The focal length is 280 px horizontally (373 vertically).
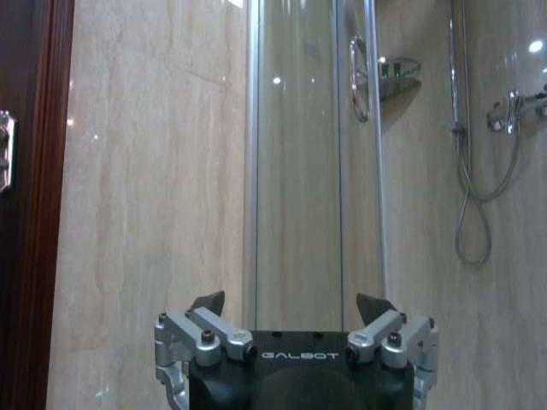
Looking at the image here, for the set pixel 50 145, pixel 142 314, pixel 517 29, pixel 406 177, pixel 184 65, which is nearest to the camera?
pixel 50 145

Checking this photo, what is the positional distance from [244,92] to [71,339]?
2.403 ft

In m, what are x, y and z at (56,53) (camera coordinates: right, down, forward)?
(-0.525, -0.274, 0.659)

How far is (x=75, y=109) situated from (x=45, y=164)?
12.5 centimetres

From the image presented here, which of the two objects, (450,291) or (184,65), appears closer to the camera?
(184,65)

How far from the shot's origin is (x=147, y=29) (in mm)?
808

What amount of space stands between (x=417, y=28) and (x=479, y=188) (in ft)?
2.224

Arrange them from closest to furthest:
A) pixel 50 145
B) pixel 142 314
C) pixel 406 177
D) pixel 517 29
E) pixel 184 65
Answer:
pixel 50 145
pixel 142 314
pixel 184 65
pixel 517 29
pixel 406 177

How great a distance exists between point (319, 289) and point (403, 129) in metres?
1.007

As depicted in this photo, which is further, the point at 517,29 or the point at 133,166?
the point at 517,29

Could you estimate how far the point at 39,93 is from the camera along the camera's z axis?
639 mm

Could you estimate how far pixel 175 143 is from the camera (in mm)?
828

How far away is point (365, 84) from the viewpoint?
66.0 cm

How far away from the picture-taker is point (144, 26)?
80.5cm

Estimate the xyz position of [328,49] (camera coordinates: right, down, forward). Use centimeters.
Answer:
(13.6, -31.7, 74.4)

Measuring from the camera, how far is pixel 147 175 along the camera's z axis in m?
0.774

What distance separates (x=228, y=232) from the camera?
0.908 metres

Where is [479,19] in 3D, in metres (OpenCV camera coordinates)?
(0.860, -0.600, 1.184)

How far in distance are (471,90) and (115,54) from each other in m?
1.347

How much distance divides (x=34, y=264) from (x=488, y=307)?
145.7 centimetres

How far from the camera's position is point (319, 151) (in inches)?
29.12

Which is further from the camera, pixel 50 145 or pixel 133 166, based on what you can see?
pixel 133 166

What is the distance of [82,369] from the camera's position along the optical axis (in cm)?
65.2
